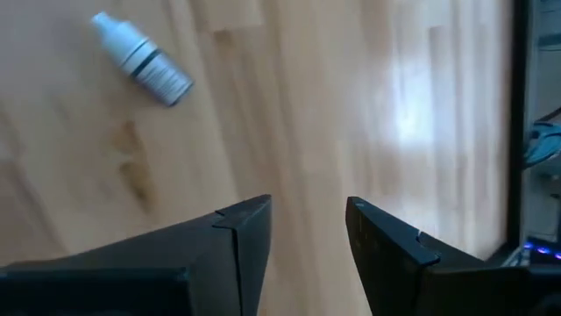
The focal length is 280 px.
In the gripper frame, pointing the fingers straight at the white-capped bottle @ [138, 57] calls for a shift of 78 mm left and 54 mm up.
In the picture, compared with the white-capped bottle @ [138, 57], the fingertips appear lower.
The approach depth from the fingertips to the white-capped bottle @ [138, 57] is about 41 mm.
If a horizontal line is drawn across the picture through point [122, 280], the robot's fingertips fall above it.
